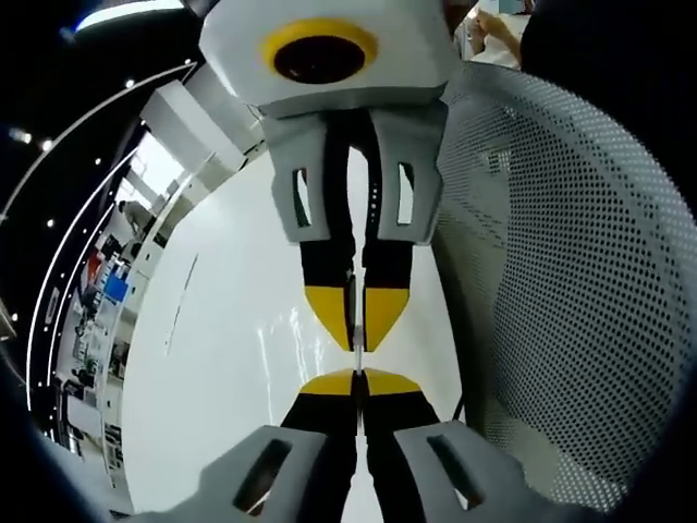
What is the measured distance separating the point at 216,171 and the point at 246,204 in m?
3.90

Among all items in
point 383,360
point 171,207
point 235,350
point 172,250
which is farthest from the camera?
point 171,207

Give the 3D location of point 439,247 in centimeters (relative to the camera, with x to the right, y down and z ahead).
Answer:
(9.2, -1.7, 24.0)

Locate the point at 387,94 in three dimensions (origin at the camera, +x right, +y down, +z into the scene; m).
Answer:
(0.012, -0.061, 0.067)

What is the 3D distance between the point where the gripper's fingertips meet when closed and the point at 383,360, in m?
0.09

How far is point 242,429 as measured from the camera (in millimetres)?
210

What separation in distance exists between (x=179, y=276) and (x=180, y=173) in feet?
15.69

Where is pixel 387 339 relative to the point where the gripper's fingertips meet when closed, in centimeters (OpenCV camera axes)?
(3.3, 2.1, 8.4)

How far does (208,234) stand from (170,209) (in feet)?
8.39

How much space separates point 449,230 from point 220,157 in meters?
4.46

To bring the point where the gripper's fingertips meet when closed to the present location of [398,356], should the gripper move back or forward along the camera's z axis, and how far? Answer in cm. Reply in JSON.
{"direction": "forward", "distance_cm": 7.0}

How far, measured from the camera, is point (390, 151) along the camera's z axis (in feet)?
0.29

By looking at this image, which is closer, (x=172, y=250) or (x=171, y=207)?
(x=172, y=250)

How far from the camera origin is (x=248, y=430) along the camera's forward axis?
0.21m

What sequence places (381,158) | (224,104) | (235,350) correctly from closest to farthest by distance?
(381,158) < (235,350) < (224,104)

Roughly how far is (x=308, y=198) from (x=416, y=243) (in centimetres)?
5.5

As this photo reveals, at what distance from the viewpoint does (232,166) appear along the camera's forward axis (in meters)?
3.62

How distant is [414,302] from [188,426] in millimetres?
427

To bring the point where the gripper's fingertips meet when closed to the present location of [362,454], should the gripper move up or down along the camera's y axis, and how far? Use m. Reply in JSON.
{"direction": "down", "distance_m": 0.117}

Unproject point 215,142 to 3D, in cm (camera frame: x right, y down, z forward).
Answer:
(-259.8, -224.0, 326.5)

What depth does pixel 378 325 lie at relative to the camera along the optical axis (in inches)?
4.80

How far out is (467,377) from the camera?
164mm

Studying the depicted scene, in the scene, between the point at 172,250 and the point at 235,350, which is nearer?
the point at 235,350

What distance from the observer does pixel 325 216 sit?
10.6cm

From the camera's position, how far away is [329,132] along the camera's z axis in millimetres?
93

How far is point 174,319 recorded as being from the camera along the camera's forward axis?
1.446 ft
